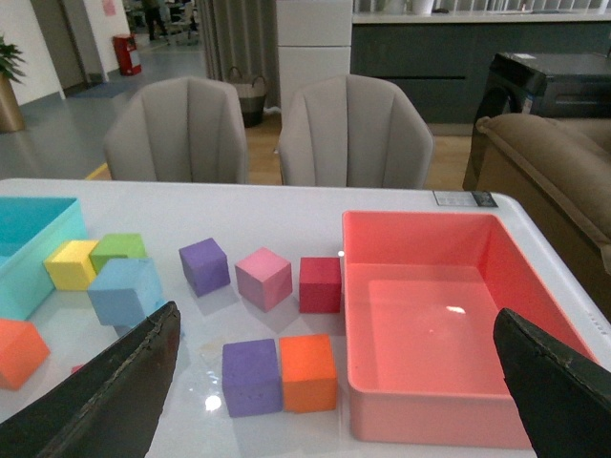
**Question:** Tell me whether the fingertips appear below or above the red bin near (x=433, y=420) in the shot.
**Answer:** above

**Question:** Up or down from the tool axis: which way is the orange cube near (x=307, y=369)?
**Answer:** down

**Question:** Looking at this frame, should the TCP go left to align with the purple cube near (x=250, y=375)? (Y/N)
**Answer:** Y

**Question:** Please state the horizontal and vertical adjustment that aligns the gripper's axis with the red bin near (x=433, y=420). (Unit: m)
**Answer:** right 0.117, down 0.274

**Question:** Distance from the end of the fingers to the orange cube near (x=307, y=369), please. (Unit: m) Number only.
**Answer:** 0.334

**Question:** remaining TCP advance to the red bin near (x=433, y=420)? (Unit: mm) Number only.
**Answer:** 153

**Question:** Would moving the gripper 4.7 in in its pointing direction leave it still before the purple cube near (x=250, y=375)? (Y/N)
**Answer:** Y

